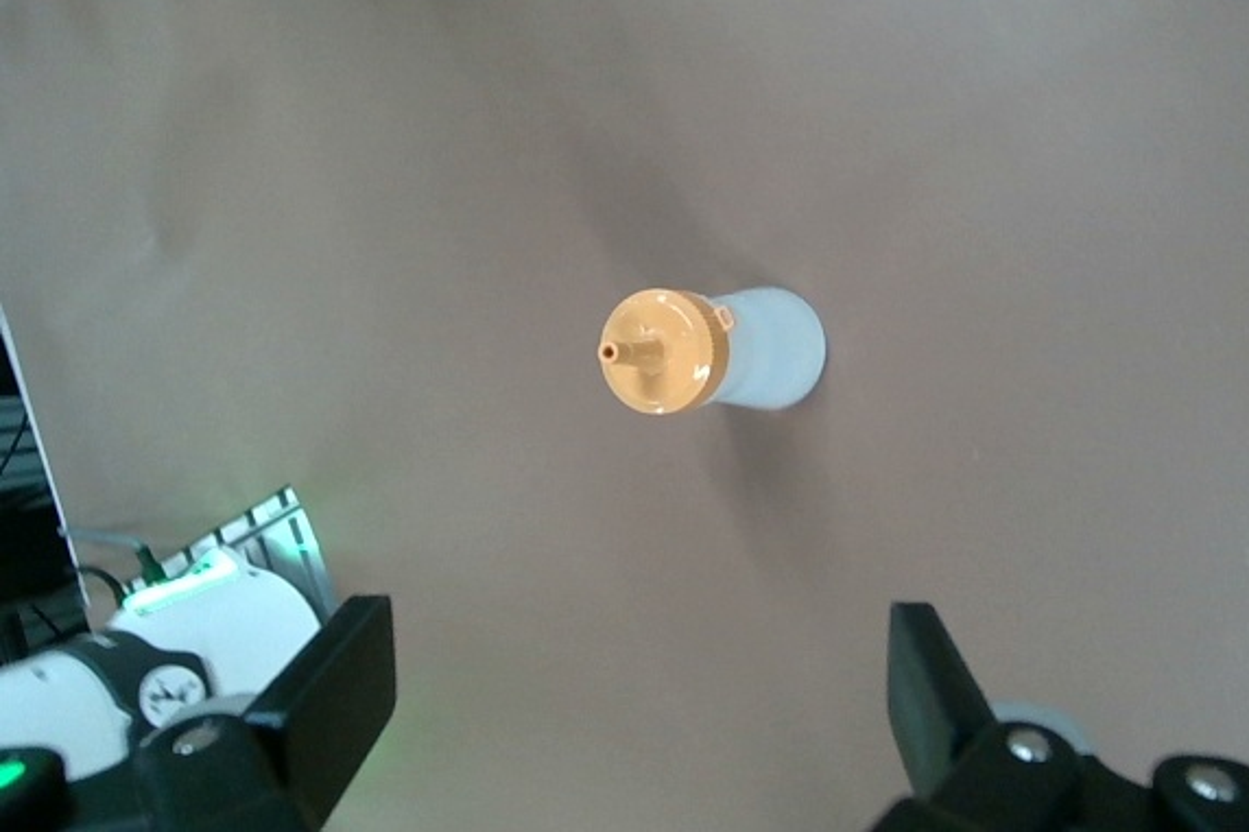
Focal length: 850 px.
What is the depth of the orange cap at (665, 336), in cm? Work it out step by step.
True size ~ 5.2 cm
Edge pixels: (656, 414), (671, 291)
Apparent size = sqrt((671 - 656)**2 + (414 - 291)**2) = 124 px
Depth = focal length * true size / apparent size = 850 * 5.2 / 124 = 35.6 cm
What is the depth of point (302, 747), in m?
0.116
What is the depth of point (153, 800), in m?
0.095
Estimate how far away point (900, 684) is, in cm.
13.9
